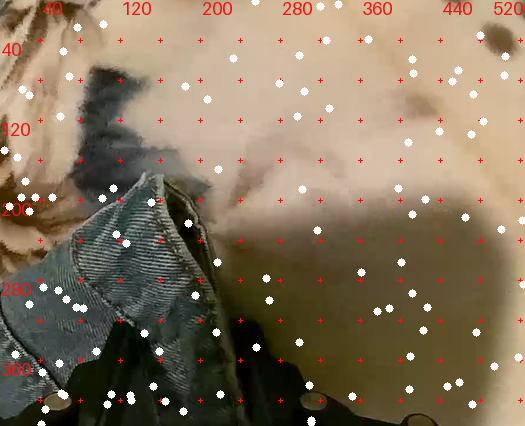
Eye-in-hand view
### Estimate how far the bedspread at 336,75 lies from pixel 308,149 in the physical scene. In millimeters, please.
23

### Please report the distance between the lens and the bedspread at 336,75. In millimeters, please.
97

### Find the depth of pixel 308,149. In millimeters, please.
101

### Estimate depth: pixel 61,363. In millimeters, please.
102

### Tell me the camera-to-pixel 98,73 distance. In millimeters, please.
119

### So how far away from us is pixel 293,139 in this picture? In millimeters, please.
102

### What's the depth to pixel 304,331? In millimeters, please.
103

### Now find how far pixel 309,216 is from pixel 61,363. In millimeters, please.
95

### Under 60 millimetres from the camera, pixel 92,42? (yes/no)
No

